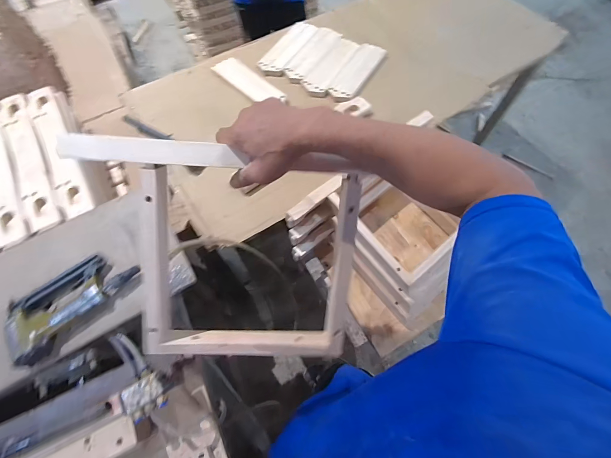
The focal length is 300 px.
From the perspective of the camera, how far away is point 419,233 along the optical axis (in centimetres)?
82.6

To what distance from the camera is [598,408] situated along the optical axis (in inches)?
6.77

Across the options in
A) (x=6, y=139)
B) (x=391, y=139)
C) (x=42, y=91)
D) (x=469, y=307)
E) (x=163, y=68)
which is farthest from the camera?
(x=163, y=68)

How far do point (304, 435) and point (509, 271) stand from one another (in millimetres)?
441

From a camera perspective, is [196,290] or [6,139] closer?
[6,139]

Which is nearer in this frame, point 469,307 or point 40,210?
point 469,307

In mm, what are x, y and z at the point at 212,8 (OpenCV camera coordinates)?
(-539, -1279, 1747)

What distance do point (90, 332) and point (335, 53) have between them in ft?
3.563

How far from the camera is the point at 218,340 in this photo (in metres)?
0.468

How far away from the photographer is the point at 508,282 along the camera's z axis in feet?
0.780

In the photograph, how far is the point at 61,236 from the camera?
0.698 meters

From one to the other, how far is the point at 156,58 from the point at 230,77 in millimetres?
1595

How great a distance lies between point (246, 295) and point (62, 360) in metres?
0.923

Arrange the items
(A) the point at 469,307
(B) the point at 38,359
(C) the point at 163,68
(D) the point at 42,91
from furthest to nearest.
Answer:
(C) the point at 163,68 > (D) the point at 42,91 > (B) the point at 38,359 > (A) the point at 469,307

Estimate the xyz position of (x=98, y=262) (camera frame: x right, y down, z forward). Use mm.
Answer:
(-426, 68, 619)

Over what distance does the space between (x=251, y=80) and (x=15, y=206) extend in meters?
0.743

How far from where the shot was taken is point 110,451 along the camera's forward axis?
1.836 ft

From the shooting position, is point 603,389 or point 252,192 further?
point 252,192

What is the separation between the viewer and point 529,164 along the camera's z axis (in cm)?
189.7

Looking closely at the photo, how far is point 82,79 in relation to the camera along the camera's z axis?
3.840 ft

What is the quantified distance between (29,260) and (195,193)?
39.8 centimetres

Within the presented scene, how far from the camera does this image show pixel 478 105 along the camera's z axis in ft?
6.895

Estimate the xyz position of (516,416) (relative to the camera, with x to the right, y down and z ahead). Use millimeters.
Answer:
(129, 114, 183)
